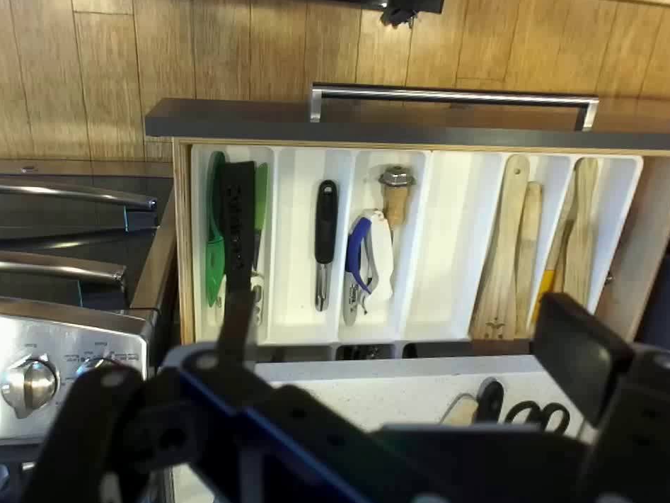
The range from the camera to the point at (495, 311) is 31in.
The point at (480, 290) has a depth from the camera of 31in.
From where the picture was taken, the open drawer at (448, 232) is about 30in away.
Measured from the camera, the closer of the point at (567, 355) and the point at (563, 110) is the point at (567, 355).
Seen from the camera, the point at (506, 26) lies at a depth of 34in.
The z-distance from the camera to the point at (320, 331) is 30in.
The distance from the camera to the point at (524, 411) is 28in.
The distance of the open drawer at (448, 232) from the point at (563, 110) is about 8in.
